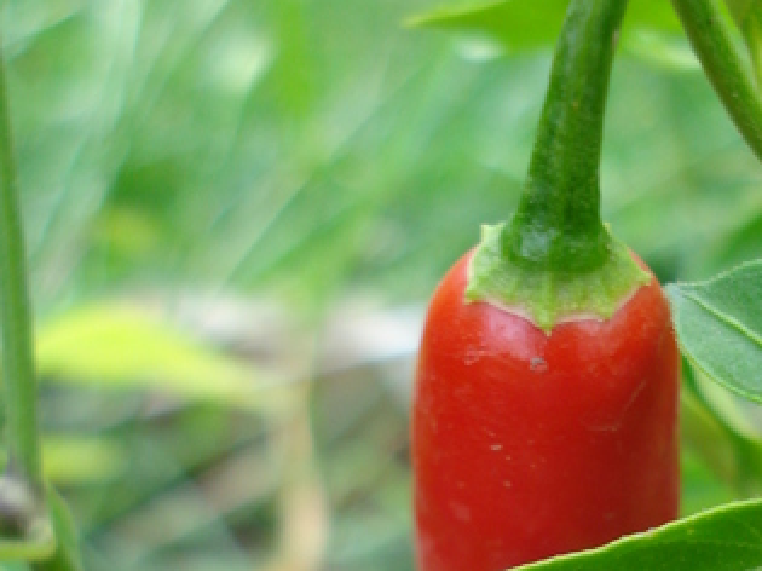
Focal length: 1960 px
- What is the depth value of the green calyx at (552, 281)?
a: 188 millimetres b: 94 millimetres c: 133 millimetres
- a: 188 millimetres
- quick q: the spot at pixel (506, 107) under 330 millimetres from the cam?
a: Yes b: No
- b: No
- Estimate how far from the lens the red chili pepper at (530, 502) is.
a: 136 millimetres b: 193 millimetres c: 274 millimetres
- b: 193 millimetres
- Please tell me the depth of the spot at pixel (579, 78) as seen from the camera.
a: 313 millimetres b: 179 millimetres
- b: 179 millimetres
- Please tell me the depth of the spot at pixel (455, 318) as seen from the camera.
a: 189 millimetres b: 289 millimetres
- a: 189 millimetres
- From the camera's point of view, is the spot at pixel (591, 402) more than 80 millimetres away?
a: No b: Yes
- b: Yes
